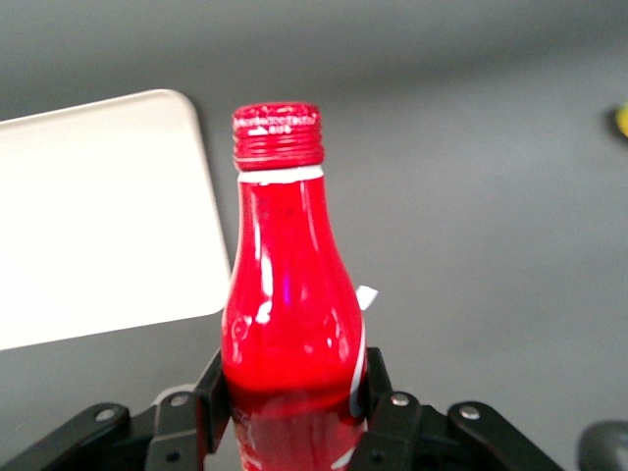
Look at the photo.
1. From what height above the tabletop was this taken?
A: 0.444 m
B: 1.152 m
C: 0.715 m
A
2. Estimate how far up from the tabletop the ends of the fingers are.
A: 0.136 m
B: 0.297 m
B
